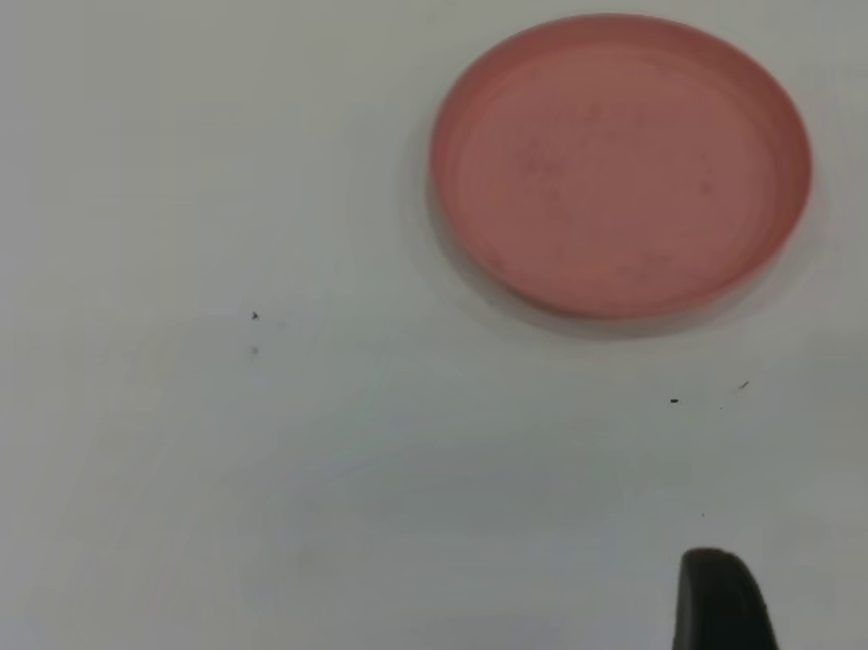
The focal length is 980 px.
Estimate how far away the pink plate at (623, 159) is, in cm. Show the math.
Actual span ≈ 19.4 cm
Opposite edges: (430, 166), (811, 166)
Span in the image = 811 - 430 = 381 px
Distance = focal length × actual span / span in the image = 980 × 19.4 / 381 = 49.9 cm
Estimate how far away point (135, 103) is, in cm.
55.2
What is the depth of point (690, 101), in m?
0.54
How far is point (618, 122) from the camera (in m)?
0.53
